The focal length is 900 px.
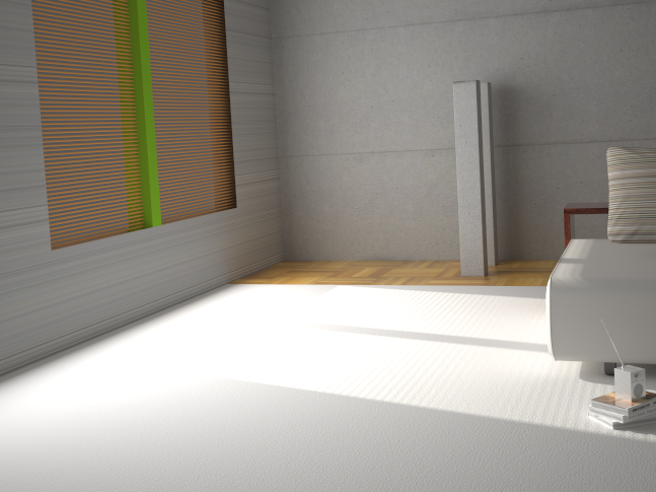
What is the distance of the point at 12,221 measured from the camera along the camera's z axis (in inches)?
211

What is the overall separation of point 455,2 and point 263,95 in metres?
2.09

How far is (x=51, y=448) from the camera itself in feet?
13.1

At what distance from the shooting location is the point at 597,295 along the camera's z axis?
4.53 m

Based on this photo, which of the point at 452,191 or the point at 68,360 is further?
the point at 452,191

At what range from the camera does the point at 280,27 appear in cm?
908

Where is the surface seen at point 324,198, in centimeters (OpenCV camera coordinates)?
(-3, -49, 918)

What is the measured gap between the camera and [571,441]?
3.75 meters

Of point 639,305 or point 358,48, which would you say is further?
point 358,48

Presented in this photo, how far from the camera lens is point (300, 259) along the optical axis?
9.36 m

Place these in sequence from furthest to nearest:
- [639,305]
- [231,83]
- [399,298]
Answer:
[231,83] → [399,298] → [639,305]

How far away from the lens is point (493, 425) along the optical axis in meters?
3.99

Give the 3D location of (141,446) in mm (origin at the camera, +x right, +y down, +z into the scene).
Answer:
(-816, 875, 3952)

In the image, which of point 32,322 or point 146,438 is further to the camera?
point 32,322

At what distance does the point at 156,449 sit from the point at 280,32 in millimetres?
6032

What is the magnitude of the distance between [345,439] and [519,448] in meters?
0.73

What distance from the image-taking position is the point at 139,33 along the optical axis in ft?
22.1

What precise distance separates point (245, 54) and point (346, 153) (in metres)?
1.43

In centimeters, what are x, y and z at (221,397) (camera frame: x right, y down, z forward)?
(-55, 77, 463)

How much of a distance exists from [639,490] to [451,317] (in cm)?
304

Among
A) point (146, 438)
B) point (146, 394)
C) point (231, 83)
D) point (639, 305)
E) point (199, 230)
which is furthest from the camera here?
point (231, 83)

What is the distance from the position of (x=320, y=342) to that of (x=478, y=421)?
1.81 meters

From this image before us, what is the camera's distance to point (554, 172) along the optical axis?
8.40 m
